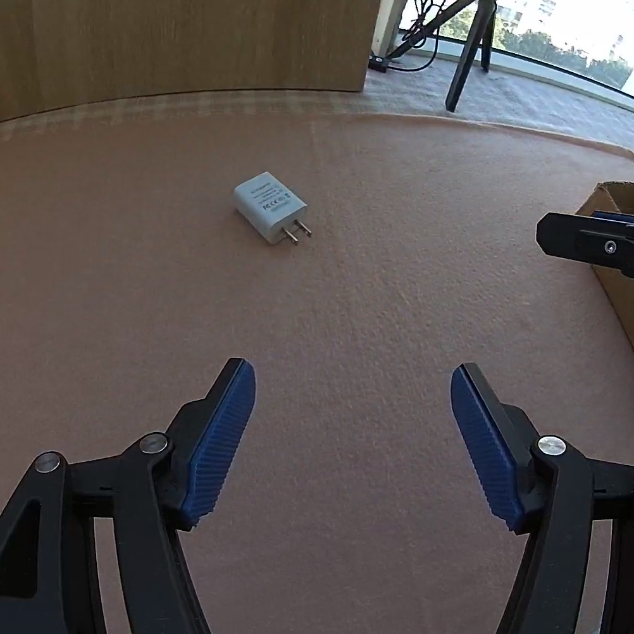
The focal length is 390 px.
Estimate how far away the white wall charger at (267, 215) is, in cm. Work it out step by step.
Actual size ≈ 4.1 cm
Opposite edges: (254, 229), (293, 192)
Apparent size = sqrt((293 - 254)^2 + (229 - 192)^2) = 54 px
Distance = focal length * actual size / apparent size = 390 * 4.1 / 54 = 29.6 cm
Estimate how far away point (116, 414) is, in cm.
19.1
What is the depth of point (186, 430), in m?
0.078
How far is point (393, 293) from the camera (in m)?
0.282
